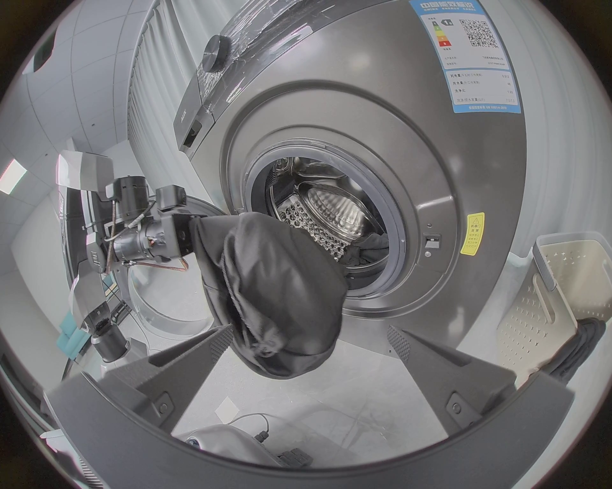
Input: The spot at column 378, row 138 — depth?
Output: about 141 mm
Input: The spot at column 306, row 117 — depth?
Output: about 166 mm
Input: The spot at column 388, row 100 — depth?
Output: about 108 mm
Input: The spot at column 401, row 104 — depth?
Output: about 105 mm
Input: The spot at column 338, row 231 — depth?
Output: about 628 mm
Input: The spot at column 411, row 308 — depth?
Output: about 255 mm
